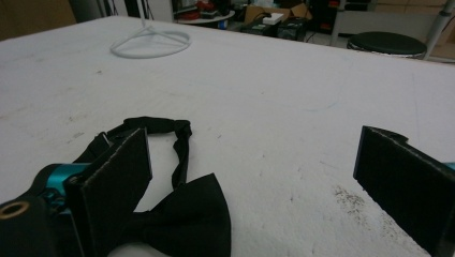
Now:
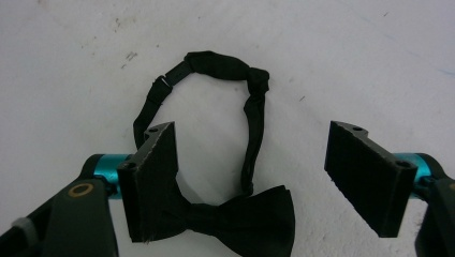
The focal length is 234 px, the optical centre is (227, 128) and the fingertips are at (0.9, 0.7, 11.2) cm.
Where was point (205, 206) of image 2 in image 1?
[138, 212]
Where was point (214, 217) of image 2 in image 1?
[145, 218]
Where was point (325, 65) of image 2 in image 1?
[232, 118]
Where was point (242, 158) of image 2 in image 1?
[172, 172]
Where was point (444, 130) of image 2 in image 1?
[323, 136]
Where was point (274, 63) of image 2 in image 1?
[195, 122]
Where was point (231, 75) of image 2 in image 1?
[161, 128]
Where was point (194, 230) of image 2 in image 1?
[126, 243]
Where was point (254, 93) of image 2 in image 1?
[180, 135]
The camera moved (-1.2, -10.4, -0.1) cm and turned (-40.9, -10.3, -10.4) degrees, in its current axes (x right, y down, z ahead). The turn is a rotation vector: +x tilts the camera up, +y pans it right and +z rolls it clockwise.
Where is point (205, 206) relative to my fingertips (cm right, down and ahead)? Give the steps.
Same point in image 1: (138, 212)
Lens distortion: small
Without the rotation = (138, 212) rotated by (40.9, 10.3, 10.4) degrees = (185, 24)
Shift in y = 24 - 206 = -182 px
Pixels from centre = 24 - 128 = -104 px
Depth = (focal length × move down - pixels from centre × move ahead) / shift = (234 × (-10.4) - (-104) × (-0.1)) / (-182) = (-2433.6 - 10.4) / (-182) = -2444 / (-182) = 13.4 cm
Right of the camera = (x - centre x) × depth / focal length = (205 - 227) × 13.4 / 234 = -1.3 cm
Down from the camera = (y - centre y) × depth / focal length = (206 - 128) × 13.4 / 234 = 4.5 cm
Offset = (right, down, depth) - fingertips = (-1.3, 4.5, 13.4) - (0.9, 0.7, 11.2) = (-2.2, 3.8, 2.2) cm
Would closing now pinch that exact spot? no
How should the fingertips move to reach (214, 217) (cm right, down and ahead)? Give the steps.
Same point in image 1: (145, 218)
Lens distortion: small
Without the rotation = (145, 218) rotated by (40.9, 10.3, 10.4) degrees = (192, 31)
Shift in y = 31 - 217 = -186 px
Pixels from centre = 31 - 128 = -97 px
Depth = (focal length × move down - pixels from centre × move ahead) / shift = (234 × (-10.4) - (-97) × (-0.1)) / (-186) = (-2433.6 - 9.7) / (-186) = -2443.3 / (-186) = 13.1 cm
Right of the camera = (x - centre x) × depth / focal length = (214 - 227) × 13.1 / 234 = -0.7 cm
Down from the camera = (y - centre y) × depth / focal length = (217 - 128) × 13.1 / 234 = 5.0 cm
Offset = (right, down, depth) - fingertips = (-0.7, 5.0, 13.1) - (0.9, 0.7, 11.2) = (-1.6, 4.3, 1.9) cm
Would closing now pinch that exact spot? no
